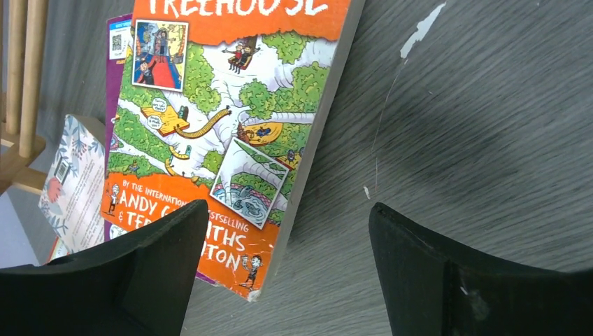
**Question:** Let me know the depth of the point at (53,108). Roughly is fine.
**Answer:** The depth is 42 cm.

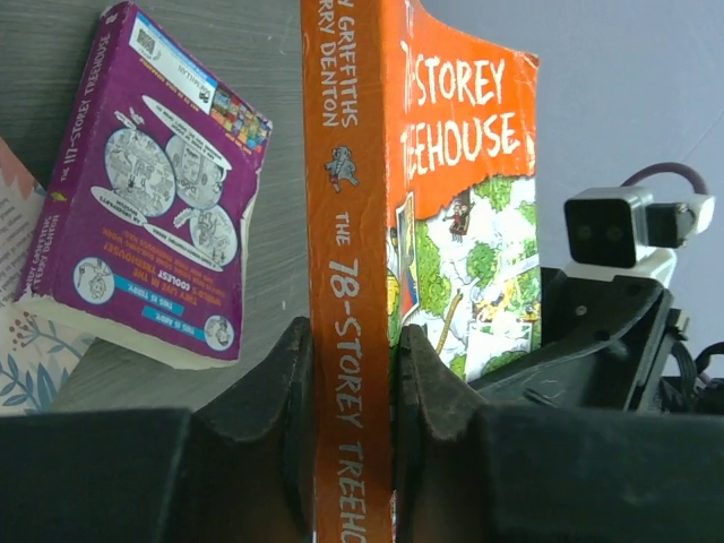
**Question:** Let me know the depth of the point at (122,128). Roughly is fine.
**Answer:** The depth is 27 cm.

